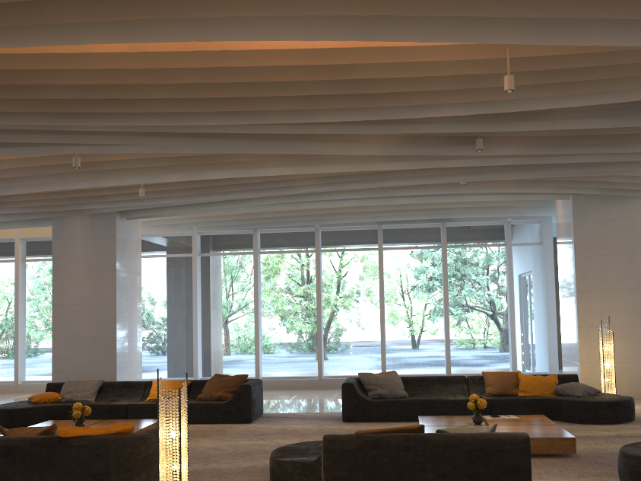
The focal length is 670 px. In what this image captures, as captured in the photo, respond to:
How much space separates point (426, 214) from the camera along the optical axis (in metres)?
13.9

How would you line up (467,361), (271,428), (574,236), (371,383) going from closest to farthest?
(271,428) < (371,383) < (574,236) < (467,361)

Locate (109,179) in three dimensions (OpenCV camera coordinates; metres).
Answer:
(-3.04, -0.86, 9.84)

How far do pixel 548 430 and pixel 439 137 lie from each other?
11.8 feet

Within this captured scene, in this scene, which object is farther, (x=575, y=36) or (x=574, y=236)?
(x=574, y=236)

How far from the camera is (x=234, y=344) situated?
15.0m

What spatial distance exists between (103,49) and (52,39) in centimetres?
123

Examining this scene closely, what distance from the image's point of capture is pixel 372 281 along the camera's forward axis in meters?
14.8

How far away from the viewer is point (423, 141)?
810 centimetres

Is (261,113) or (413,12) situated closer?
(413,12)

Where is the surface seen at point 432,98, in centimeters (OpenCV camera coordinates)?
(108, -137, 657)

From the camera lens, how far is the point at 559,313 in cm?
1773

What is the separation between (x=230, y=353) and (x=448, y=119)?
925cm

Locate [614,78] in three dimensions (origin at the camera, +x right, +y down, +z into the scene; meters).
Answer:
(2.73, -1.50, 6.27)

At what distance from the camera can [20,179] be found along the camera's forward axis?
33.1ft

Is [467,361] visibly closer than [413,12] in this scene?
No

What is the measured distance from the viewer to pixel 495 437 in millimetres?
5265

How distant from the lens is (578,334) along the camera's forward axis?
11602 mm

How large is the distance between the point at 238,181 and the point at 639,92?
242 inches

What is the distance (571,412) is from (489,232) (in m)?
6.14

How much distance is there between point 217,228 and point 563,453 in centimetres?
981

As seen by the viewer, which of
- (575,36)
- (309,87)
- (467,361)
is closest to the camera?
(575,36)

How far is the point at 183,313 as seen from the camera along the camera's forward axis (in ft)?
49.8
